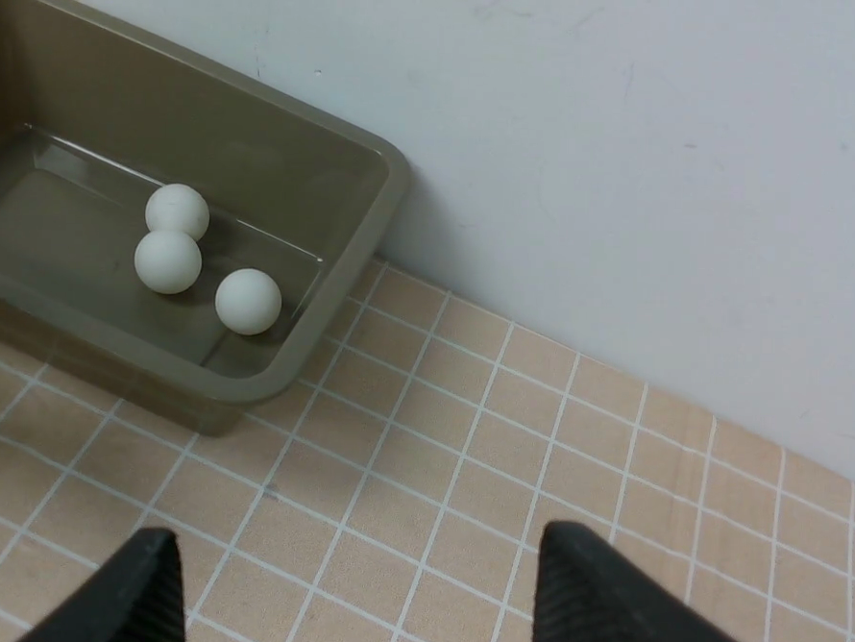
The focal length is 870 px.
the ball at (248, 294) breadth - 1.5 in.
the ball at (248, 294) camera range - 20.5 in.
